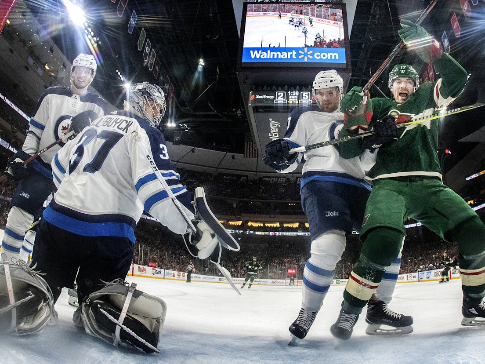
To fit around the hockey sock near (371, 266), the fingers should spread 0.16 m.
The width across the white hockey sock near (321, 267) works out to 0.17 m.
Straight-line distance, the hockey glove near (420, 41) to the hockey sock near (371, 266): 1.36 m.
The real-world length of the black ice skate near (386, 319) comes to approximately 0.29 m.
